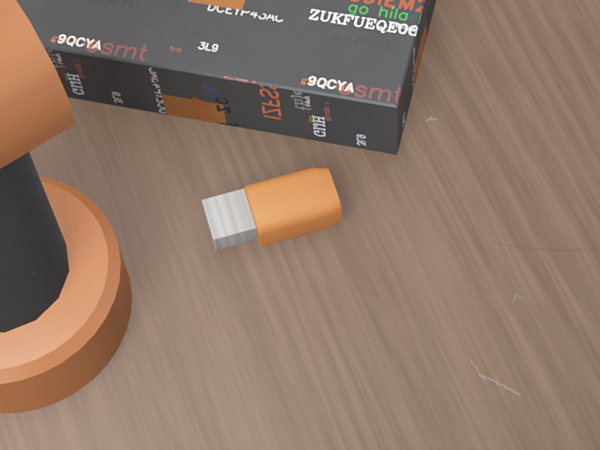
Calculate the distance from the plug @ x=274, y=209 to the spot at x=7, y=148.
About 15.5 cm, straight-line.
Which lies at the greater depth: the spot at x=243, y=158 or the spot at x=7, y=148?
The spot at x=243, y=158, by depth.
What depth would a depth sensor at the camera report for the plug @ x=274, y=209?
Approximately 56.9 cm.
Depth to the spot at x=168, y=92, please.
Estimated at 60.0 cm.
Find the distance between the spot at x=596, y=302 and the camera.
56.1 cm.
Report the depth value at the spot at x=67, y=289.
53.7 cm from the camera.
Work out how far the spot at x=2, y=439 is from the camera's viewpoint.
54.6 cm from the camera.
How far off is the spot at x=168, y=92 from the spot at x=596, y=302?
Straight line: 19.3 cm.
